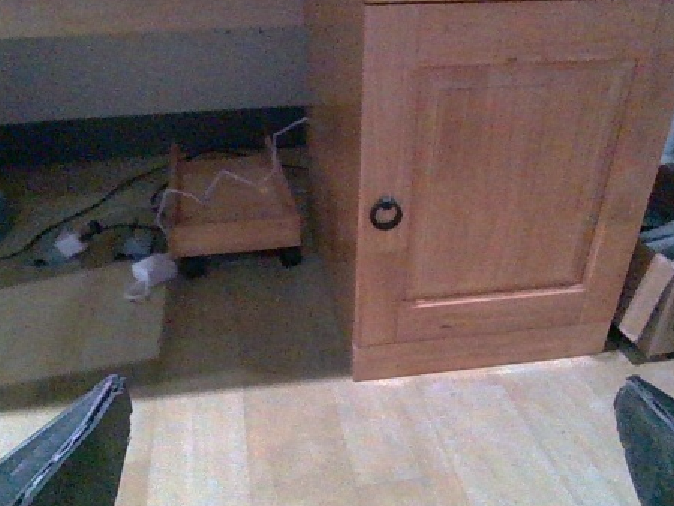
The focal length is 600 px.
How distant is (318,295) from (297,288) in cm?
5.0

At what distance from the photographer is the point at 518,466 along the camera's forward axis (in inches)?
30.47

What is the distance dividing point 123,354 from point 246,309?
0.742ft

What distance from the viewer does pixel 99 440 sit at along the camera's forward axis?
0.281 ft

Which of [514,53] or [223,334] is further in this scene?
[223,334]

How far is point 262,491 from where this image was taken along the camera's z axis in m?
0.73

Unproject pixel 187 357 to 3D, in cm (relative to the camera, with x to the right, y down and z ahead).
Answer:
(-24.3, 17.0, 96.0)

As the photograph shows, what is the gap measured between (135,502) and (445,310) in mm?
482

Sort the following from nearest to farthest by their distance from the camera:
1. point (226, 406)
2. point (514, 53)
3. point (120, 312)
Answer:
point (514, 53)
point (226, 406)
point (120, 312)

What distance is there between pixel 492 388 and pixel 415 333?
0.15m

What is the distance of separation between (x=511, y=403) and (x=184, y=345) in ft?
1.73

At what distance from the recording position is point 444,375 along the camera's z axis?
920 millimetres

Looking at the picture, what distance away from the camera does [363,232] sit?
788 mm

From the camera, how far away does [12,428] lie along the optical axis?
81.2 cm

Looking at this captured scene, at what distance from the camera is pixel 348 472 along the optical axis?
76.4 cm

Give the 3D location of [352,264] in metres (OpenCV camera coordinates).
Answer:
(0.021, 0.016, 0.824)

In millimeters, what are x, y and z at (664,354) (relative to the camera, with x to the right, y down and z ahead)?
(537, 166, 985)

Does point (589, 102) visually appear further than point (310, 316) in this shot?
No

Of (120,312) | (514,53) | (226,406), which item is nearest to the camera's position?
(514,53)

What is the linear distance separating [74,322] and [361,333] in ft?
1.77

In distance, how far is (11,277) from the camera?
1.18m

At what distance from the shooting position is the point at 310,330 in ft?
3.35

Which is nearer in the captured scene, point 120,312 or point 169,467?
point 169,467
